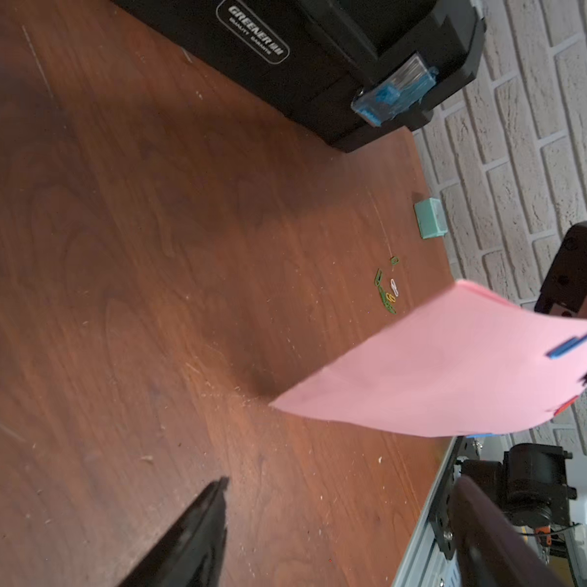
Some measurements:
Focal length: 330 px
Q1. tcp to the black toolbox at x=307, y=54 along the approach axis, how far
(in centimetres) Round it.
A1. roughly 26 centimetres

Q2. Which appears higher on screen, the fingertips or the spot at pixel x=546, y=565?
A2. the fingertips

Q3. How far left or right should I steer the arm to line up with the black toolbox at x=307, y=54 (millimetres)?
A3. left by 27 millimetres

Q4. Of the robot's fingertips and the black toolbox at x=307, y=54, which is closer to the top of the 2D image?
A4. the black toolbox at x=307, y=54

